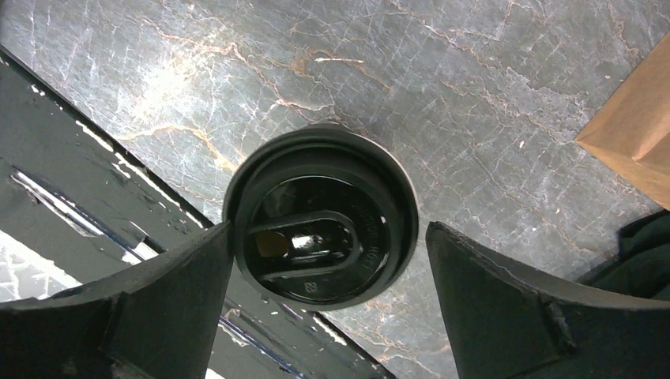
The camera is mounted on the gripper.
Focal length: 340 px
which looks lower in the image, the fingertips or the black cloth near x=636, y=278 the black cloth near x=636, y=278
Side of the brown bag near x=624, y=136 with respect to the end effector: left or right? right
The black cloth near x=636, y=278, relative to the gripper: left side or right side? right
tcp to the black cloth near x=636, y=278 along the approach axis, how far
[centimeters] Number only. 4.6
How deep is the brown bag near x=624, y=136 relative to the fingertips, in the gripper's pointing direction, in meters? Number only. 0.092
